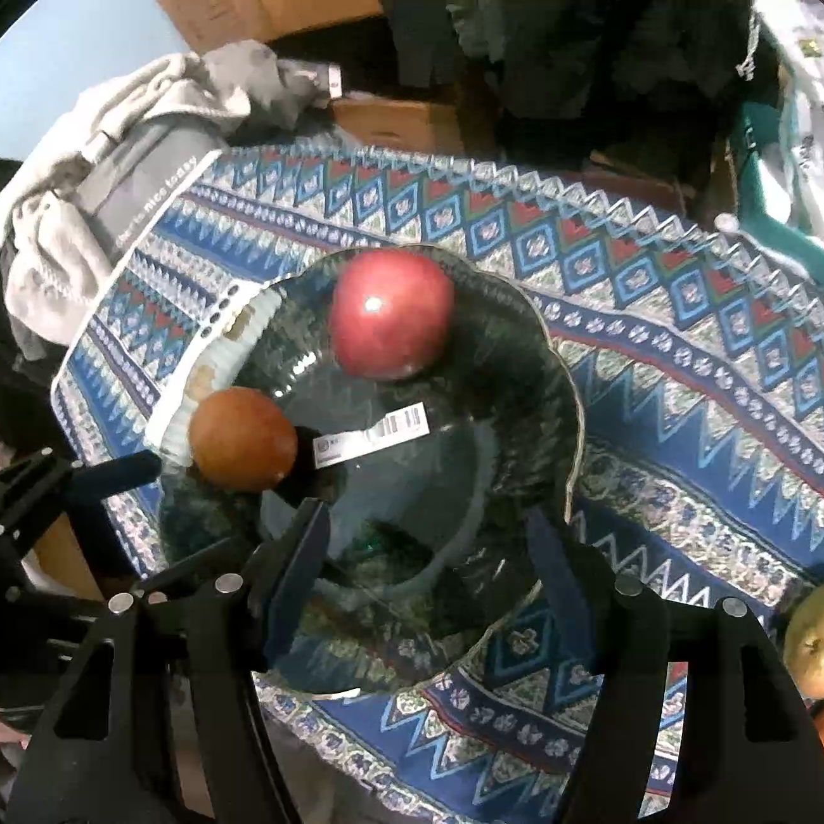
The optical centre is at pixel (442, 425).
**Assuming the axes x forward, y left, z up, what is the location of the barcode sticker in mm relative to the camera?**
(228, 31, -15)

**I need the 3D location of the red apple in the camera's coordinate frame (x forward, y left, z up). What is it in mm?**
(174, 17, 44)

